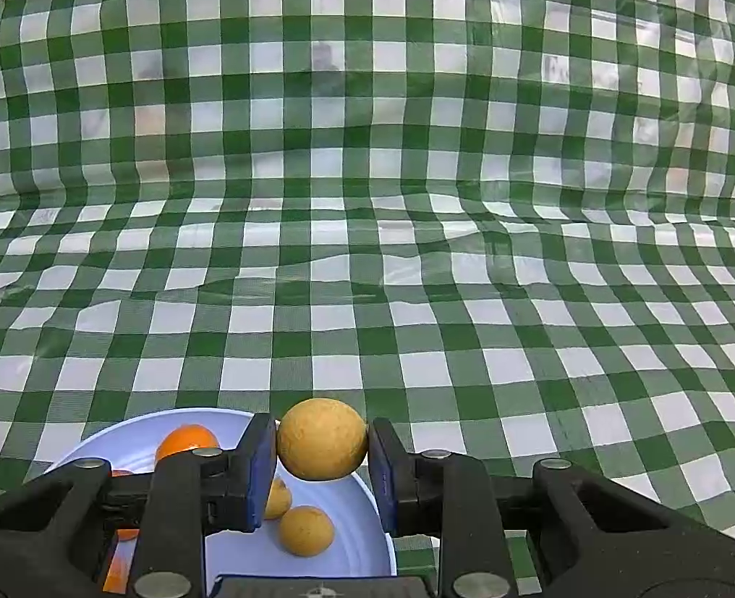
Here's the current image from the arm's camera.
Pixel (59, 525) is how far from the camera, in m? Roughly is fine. Approx. 0.06 m.
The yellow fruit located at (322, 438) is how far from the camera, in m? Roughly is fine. Approx. 0.14 m.
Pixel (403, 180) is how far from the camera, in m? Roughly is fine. Approx. 0.58 m.
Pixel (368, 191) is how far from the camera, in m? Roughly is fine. Approx. 0.57 m.
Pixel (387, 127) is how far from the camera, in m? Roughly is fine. Approx. 0.55 m.
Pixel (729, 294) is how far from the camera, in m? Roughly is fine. Approx. 0.49 m.
